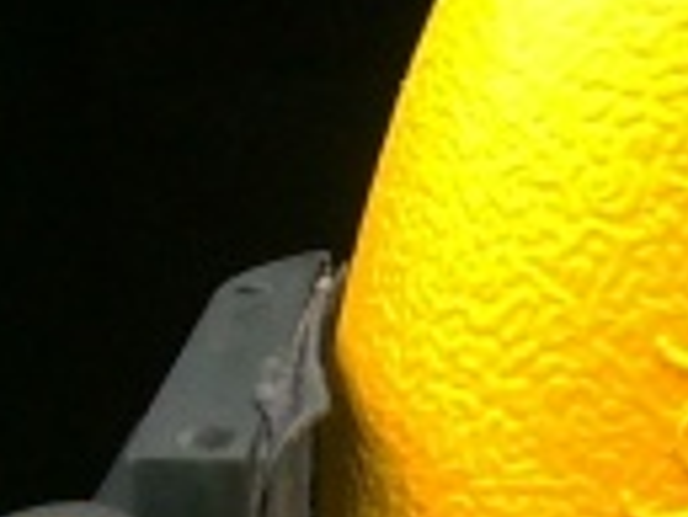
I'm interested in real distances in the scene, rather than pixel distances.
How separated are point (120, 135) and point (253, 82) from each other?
135 millimetres

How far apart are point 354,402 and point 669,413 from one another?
0.023m

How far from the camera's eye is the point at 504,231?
0.249 feet

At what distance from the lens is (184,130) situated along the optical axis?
1.126 meters

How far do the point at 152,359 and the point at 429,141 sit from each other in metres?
1.117

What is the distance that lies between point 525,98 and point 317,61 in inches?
42.74

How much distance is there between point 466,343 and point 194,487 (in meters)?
0.020

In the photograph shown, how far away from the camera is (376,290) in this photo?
0.084 m

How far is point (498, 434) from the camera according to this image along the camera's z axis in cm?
7.7

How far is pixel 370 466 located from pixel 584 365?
0.061 feet

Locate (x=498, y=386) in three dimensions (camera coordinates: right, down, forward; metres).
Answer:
(0.010, 0.009, 0.077)

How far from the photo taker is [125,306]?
1155 millimetres

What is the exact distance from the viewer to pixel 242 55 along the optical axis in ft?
3.689

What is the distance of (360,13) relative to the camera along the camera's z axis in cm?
114.5

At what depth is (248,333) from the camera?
9.2 cm

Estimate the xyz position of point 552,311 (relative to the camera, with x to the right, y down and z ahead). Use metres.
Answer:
(0.014, 0.003, 0.075)

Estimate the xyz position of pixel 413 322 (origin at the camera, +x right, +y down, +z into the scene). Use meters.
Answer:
(0.005, 0.004, 0.081)

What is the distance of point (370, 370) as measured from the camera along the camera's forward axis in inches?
3.32
